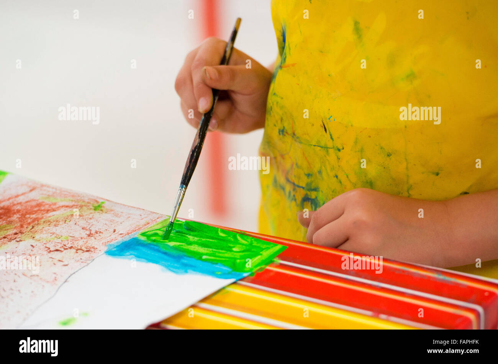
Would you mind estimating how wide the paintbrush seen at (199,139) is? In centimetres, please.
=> 0.7 centimetres.
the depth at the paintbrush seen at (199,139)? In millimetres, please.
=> 494 millimetres.
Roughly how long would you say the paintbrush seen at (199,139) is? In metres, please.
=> 0.175 metres.
